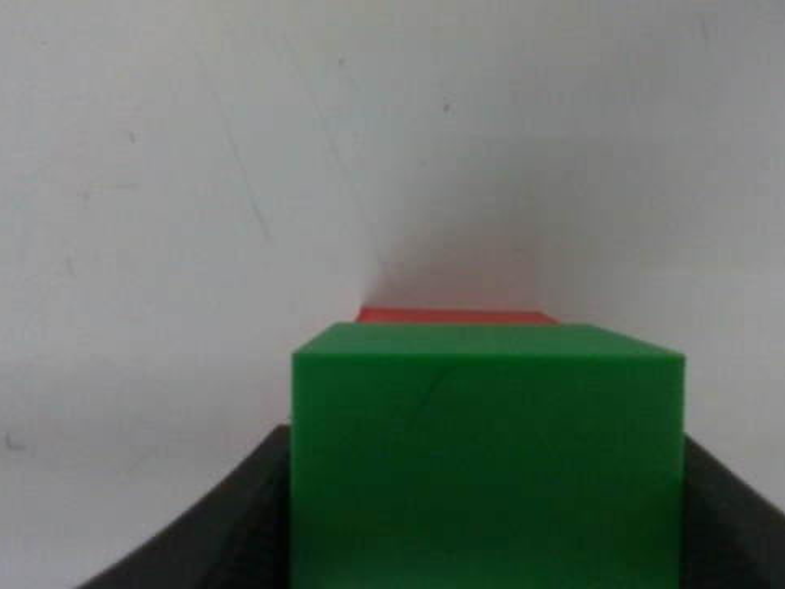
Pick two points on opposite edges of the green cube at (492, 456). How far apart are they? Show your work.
True size ≈ 5.4 cm
Edges: (291, 456), (682, 456)
Size in pixels = 682 - 291 = 391 px
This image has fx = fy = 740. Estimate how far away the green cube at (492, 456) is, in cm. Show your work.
Depth = focal length × true size / size in pixels = 740 × 5.4 / 391 = 10.2 cm
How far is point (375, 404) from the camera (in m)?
0.10
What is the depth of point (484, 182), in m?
0.20
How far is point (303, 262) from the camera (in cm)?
19.5
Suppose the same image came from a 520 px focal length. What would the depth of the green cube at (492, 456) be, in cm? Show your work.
Depth = focal length × true size / size in pixels = 520 × 5.4 / 391 = 7.2 cm
